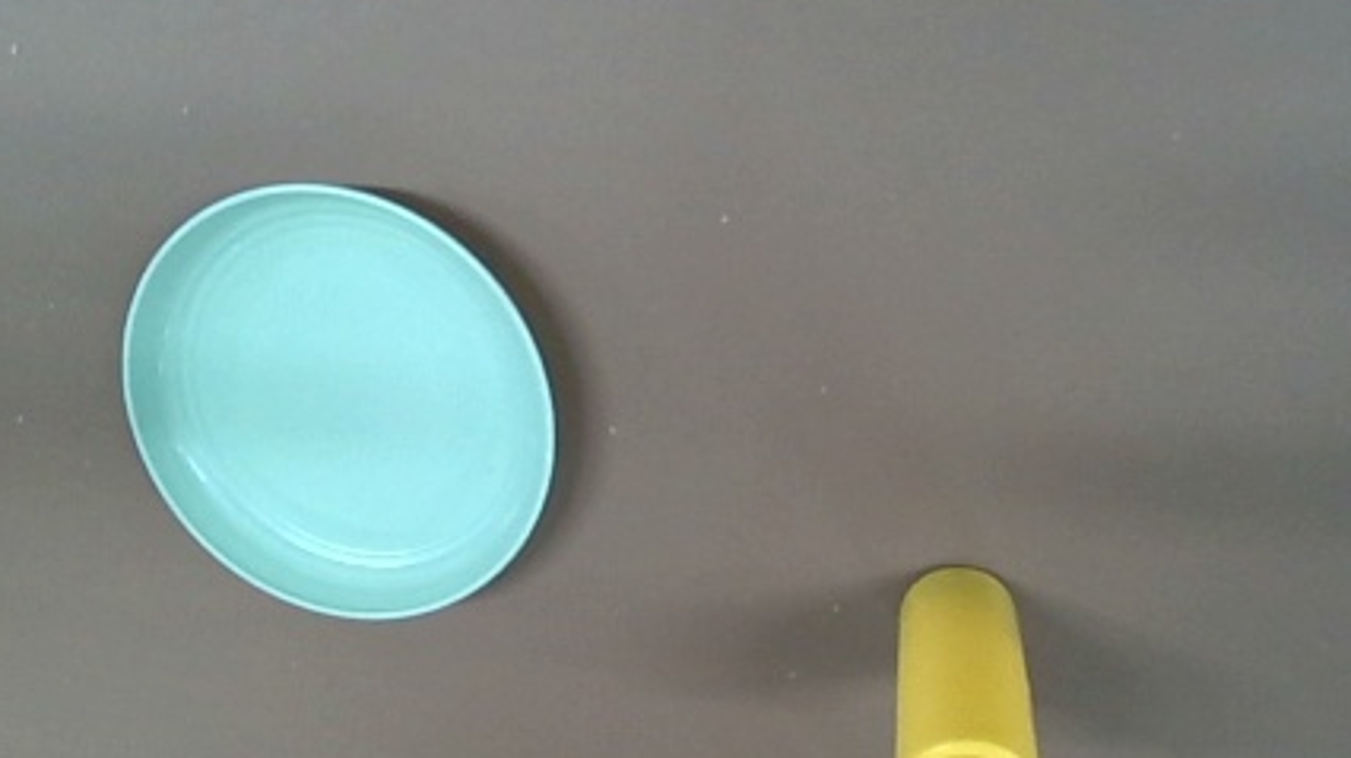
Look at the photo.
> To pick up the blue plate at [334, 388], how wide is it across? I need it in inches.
I'd estimate 7.9 in.
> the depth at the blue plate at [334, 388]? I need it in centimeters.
I'd estimate 54.6 cm.
